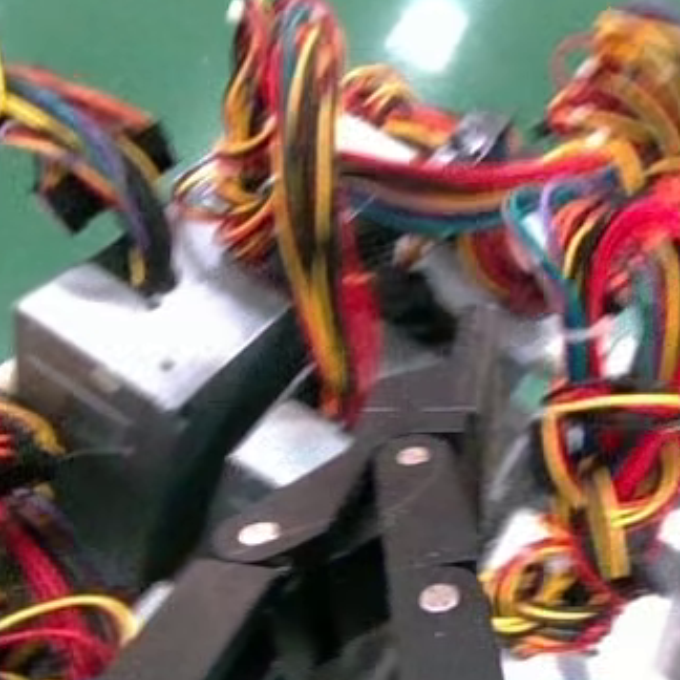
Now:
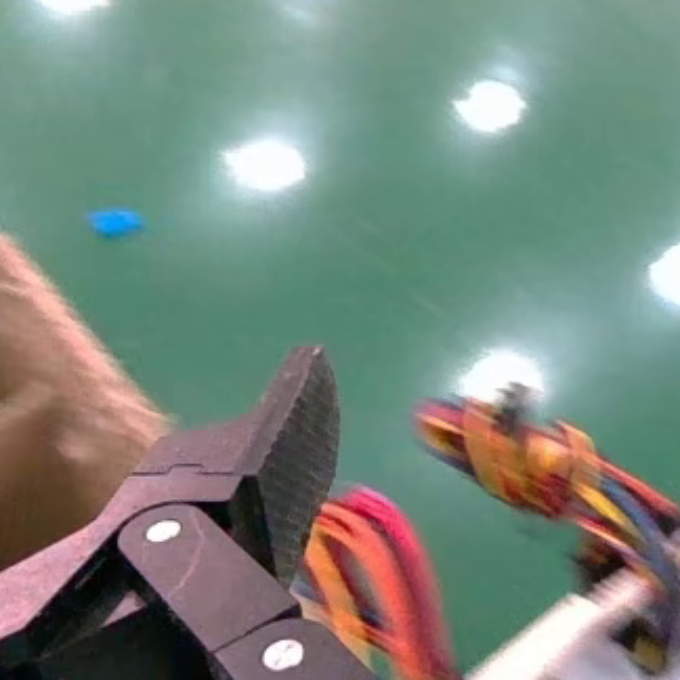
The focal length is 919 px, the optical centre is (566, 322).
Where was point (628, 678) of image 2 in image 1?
[119, 304]
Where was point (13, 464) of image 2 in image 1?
out of view
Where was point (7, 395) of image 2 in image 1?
out of view
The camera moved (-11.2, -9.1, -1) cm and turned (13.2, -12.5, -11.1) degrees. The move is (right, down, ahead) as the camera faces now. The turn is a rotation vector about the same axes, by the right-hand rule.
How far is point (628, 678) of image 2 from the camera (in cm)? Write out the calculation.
Match in image 1: (119, 304)
Lens distortion: small
Without the rotation = (119, 304) rotated by (-13.2, 12.5, 11.1) degrees = (333, 449)
Disparity in x = 333 - 628 = -295 px
Pixels from centre = 333 - 566 = -233 px
Depth = (focal length * move right - pixels from centre * move ahead) / disparity = (919 * (-11.2) - (-233) * (-1)) / (-295) = (-10292.8 - 233) / (-295) = -10525.8 / (-295) = 35.7 cm
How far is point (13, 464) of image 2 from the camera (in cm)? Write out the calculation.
Match in image 1: out of view, so can't triangulate
Depth ~ 37.2 cm
